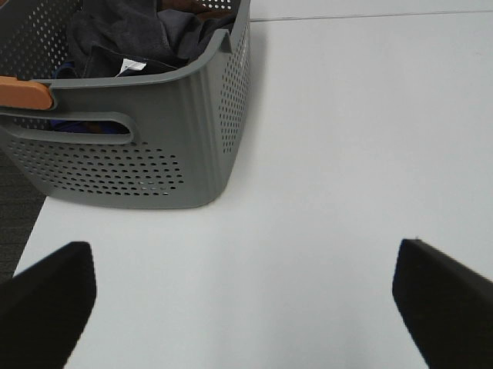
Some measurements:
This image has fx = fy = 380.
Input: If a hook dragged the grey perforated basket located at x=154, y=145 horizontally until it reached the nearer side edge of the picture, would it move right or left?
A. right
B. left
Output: B. left
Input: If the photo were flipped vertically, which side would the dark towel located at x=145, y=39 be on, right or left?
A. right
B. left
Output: B. left
